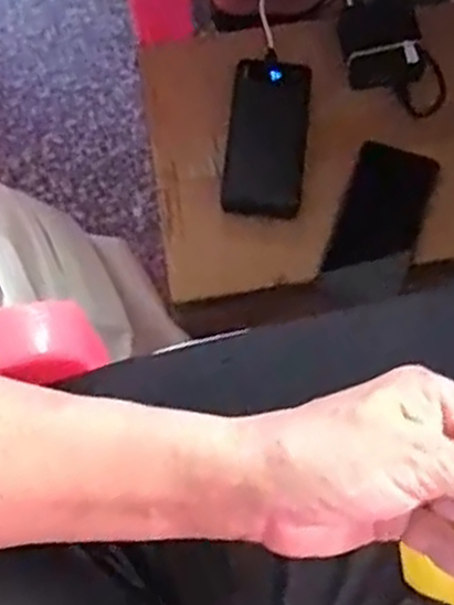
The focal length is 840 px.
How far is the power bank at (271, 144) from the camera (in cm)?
80.1
